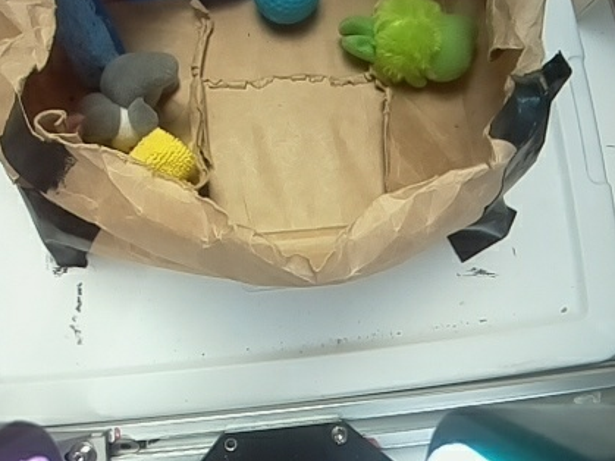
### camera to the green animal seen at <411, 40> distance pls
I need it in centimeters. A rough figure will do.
27 cm.

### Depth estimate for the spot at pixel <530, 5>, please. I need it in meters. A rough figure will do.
0.22 m.

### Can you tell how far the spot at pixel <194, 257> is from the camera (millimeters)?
170 mm.

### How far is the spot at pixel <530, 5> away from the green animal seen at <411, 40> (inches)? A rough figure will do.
3 in.

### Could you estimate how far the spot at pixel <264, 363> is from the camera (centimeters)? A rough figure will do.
27 cm.

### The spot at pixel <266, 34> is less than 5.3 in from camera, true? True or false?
False.

